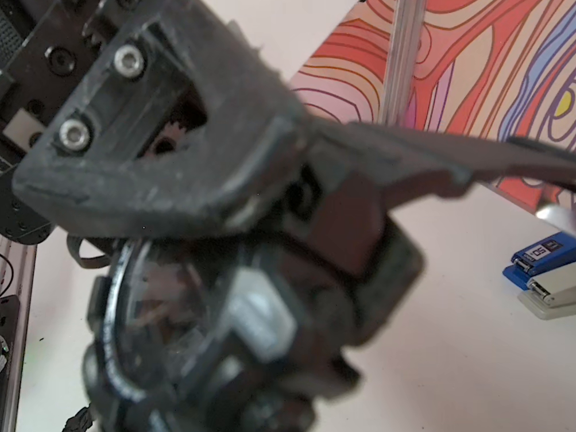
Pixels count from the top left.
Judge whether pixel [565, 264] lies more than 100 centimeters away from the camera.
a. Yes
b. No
b. No
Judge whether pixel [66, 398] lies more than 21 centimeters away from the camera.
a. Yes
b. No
a. Yes
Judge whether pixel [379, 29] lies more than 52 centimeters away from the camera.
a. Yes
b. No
a. Yes
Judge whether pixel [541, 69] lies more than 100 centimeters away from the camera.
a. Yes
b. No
b. No
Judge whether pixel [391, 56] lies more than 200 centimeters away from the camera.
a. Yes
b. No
b. No
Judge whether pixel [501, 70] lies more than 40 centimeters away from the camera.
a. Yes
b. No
a. Yes
